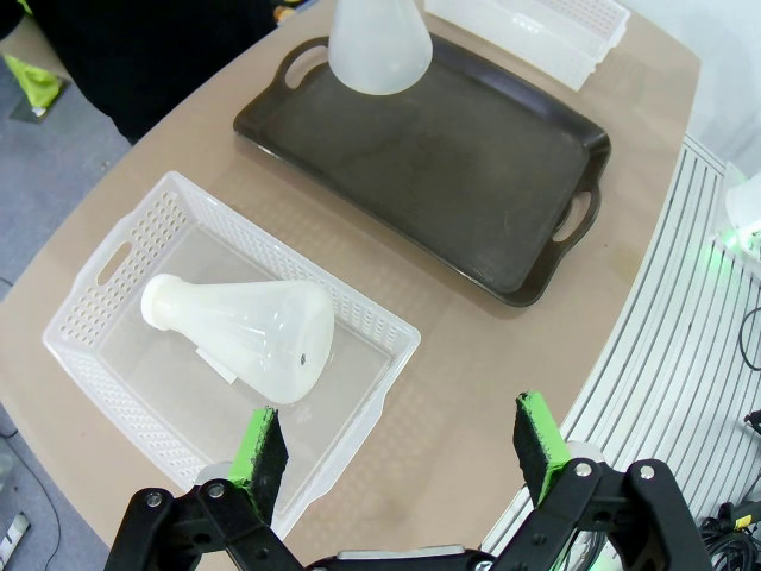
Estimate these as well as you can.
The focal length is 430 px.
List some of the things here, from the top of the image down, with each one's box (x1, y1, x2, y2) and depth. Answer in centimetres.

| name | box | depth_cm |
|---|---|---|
| white plastic basket | [426, 0, 630, 90] | 57.0 |
| white plastic flask | [328, 0, 433, 95] | 34.8 |
| dark brown serving tray | [234, 36, 610, 307] | 47.1 |
| white plastic basket | [44, 172, 420, 537] | 38.2 |
| white plastic flask | [141, 274, 334, 404] | 31.6 |

